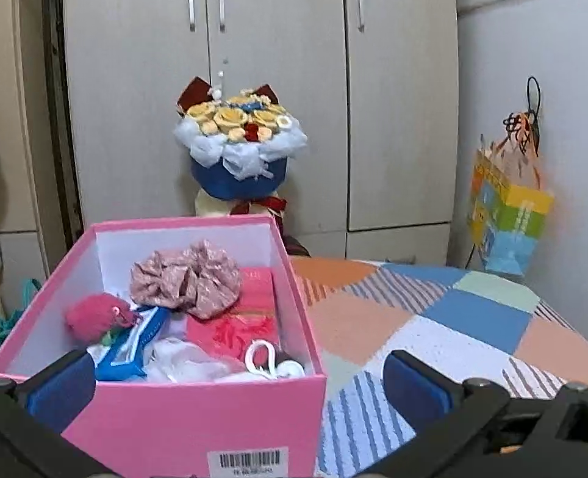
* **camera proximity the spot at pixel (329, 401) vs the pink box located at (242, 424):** the pink box located at (242, 424)
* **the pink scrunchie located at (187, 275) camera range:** 16.9 in
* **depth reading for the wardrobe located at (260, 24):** 40.8 in
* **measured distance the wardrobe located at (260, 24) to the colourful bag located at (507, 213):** 28.3 in
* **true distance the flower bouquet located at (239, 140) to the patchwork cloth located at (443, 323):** 20.7 in
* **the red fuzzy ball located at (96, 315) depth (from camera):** 14.4 in
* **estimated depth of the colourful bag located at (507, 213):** 34.5 in
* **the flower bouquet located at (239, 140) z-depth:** 33.5 in
